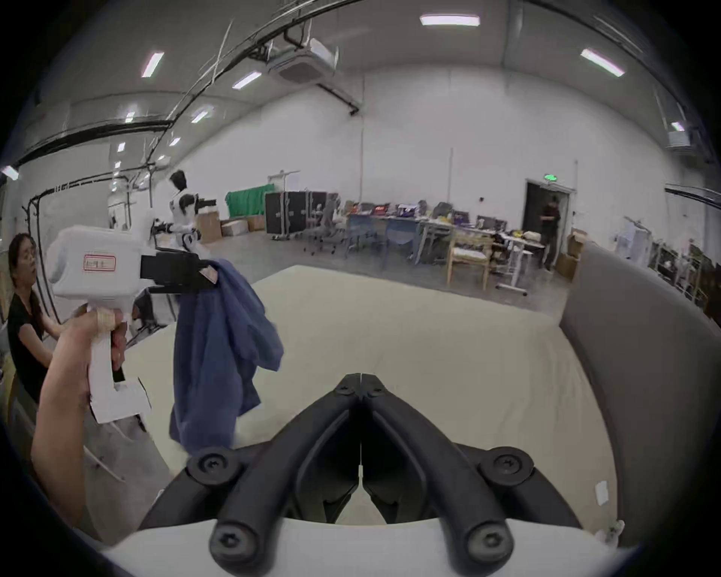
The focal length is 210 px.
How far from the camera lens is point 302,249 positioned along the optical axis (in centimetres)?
450.8

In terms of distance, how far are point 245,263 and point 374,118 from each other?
17.757 ft

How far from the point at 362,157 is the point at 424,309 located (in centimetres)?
607.0

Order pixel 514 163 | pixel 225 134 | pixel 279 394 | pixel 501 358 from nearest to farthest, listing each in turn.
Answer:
1. pixel 279 394
2. pixel 501 358
3. pixel 514 163
4. pixel 225 134

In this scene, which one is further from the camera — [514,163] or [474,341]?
[514,163]

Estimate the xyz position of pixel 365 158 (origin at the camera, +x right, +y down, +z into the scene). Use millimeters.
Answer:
(167, -3863, 5604)

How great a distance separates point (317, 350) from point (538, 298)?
3.321 meters

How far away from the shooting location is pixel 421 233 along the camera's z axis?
342.7 centimetres

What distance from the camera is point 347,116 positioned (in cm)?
527.2

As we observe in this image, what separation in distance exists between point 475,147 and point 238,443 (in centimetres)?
652.8

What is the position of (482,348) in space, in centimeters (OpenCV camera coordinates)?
(51.5, 25.1, 78.7)

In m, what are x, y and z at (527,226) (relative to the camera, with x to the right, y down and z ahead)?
(4.807, -1.784, 4.744)

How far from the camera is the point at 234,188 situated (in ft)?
27.168

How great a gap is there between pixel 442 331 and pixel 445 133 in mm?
5900

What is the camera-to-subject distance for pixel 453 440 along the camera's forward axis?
1.428 feet

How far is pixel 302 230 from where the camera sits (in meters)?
5.803

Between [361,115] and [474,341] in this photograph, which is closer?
[474,341]

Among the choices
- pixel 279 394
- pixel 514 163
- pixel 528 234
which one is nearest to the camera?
pixel 279 394

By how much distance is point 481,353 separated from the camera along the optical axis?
29.79 inches

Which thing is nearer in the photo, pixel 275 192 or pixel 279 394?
pixel 279 394

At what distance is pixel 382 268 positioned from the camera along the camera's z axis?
3356 mm

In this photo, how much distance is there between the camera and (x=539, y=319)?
3.211 feet

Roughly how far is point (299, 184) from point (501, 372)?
7.876m
